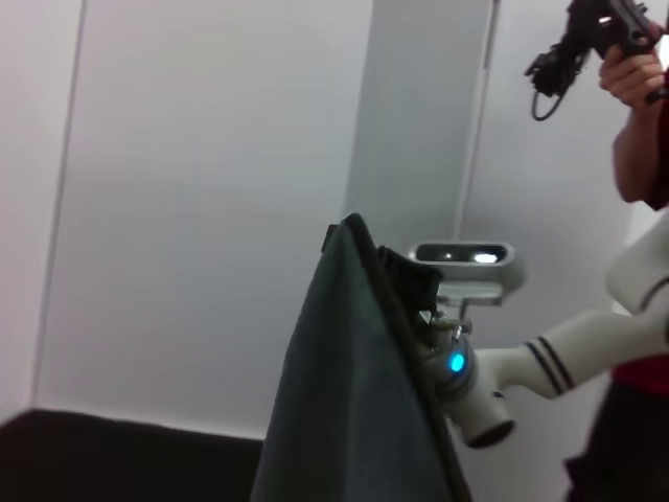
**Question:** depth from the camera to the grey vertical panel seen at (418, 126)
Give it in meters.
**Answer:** 0.924 meters

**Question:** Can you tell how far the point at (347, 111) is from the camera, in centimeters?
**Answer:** 87.9 centimeters

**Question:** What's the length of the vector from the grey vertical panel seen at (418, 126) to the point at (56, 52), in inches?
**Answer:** 19.1 inches

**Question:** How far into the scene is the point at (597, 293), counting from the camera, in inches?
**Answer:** 40.2 inches

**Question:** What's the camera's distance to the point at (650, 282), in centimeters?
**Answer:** 77.2 centimeters

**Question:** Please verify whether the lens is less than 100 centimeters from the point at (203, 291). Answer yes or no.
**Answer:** Yes

